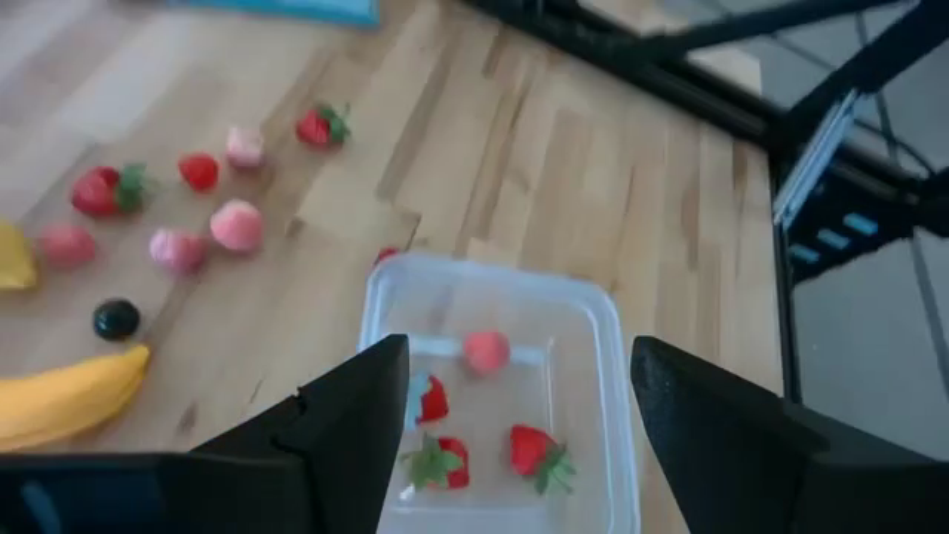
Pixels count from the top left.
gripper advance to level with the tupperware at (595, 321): 20.8 cm
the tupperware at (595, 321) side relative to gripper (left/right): right
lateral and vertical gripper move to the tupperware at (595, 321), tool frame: right 7.1 cm and down 9.2 cm
